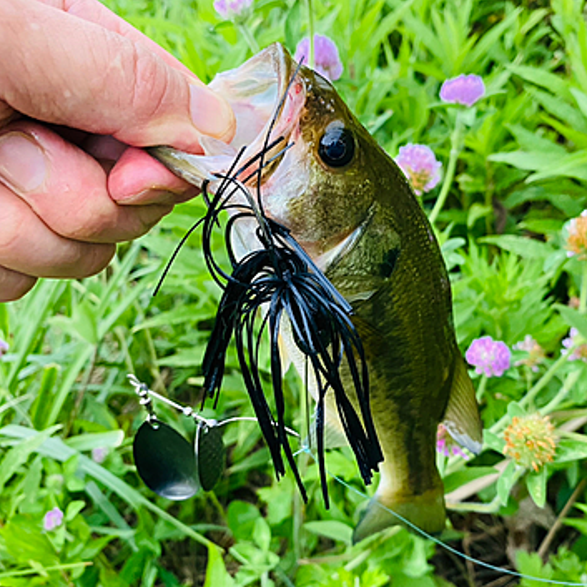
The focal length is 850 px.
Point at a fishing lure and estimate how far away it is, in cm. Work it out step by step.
Position in the image: (250, 321)
Endpoints: (276, 474), (280, 108)
Size in pixels = sqrt((280 - 276)^2 + (474 - 108)^2) = 366 px
Physical size ≈ 9.2 cm
Depth = focal length * physical size / size in pixels = 850 * 9.2 / 366 = 21.4 cm
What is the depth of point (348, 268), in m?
0.230
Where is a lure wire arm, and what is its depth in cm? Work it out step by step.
Position in the image: (183, 409)
Endpoints: (127, 378), (300, 436)
Size in pixels = sqrt((300 - 127)^2 + (436 - 378)^2) = 182 px
Physical size ≈ 5.9 cm
Depth = focal length * physical size / size in pixels = 850 * 5.9 / 182 = 27.6 cm
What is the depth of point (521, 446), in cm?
30.0
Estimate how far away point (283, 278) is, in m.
0.209
